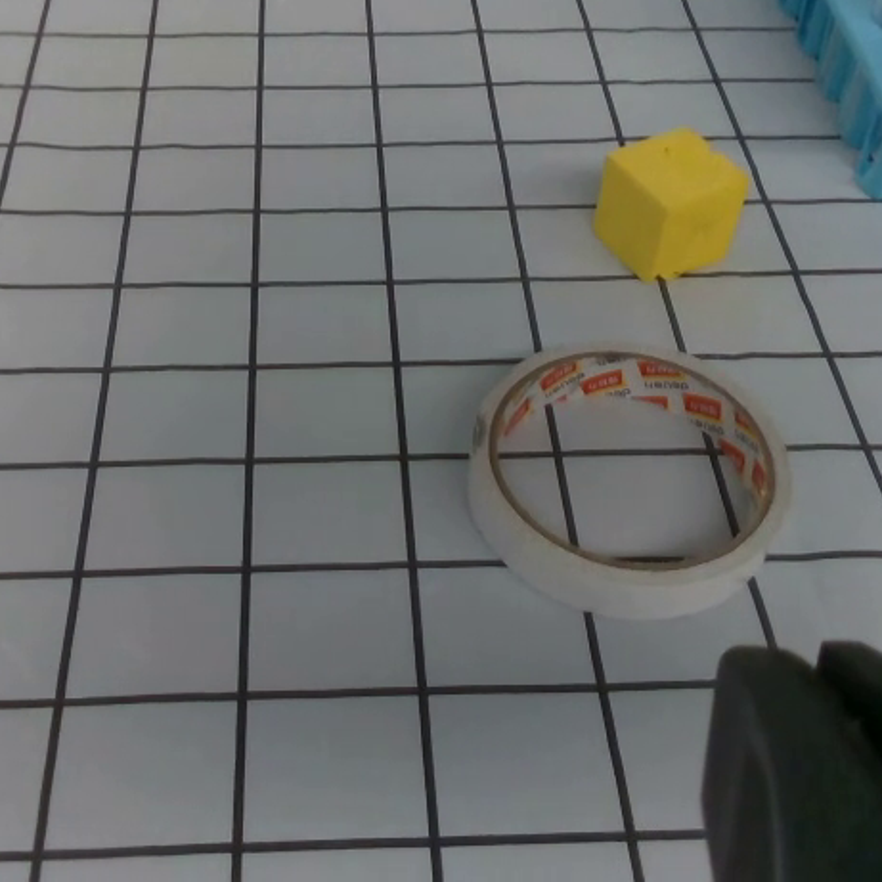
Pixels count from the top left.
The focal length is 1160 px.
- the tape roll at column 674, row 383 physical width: 10 cm
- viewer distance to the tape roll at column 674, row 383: 40 cm
